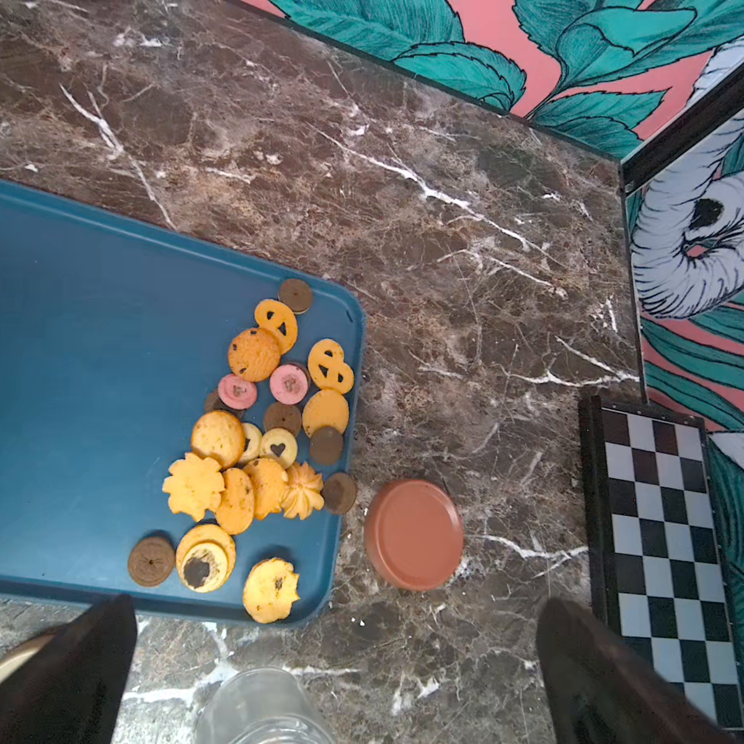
Query: Is the red-brown lid's width bigger than 0.2 m?
A) No
B) Yes
Result: A) No
